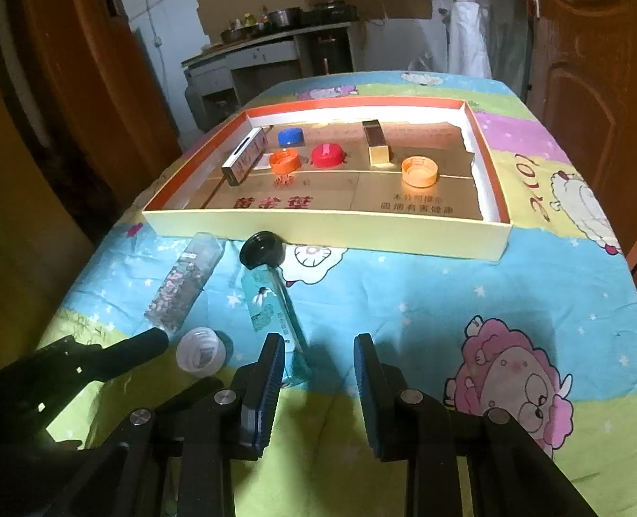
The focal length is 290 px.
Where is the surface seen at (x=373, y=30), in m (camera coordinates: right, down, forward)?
(0.373, -1.589, 1.516)

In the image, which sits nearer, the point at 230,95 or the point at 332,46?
the point at 332,46

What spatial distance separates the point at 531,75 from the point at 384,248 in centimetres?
121.6

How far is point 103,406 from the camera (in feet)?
0.467

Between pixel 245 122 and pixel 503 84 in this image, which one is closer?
pixel 245 122

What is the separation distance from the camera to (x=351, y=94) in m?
0.433

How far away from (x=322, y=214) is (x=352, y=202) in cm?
5.7

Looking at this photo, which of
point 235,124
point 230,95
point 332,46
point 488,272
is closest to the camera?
point 488,272

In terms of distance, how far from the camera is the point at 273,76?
1.709 m

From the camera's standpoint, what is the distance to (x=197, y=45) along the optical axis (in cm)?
184.6

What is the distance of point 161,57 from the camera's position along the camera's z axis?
195.1 centimetres

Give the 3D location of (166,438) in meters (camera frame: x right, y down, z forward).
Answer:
(-0.043, 0.050, 0.061)

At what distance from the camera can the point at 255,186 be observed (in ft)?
0.884

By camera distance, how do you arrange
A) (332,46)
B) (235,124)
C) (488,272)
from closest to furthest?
(488,272)
(235,124)
(332,46)

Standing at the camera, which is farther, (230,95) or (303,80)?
(230,95)

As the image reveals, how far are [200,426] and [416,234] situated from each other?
151 mm

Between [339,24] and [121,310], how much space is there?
171.0 centimetres

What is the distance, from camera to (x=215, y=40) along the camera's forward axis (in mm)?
1796

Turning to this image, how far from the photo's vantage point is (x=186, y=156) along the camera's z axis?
0.375m

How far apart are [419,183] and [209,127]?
230.9 cm

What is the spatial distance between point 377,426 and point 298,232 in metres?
0.145

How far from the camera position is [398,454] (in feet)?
0.207

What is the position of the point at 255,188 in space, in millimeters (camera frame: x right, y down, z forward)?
(-60, -67, 267)
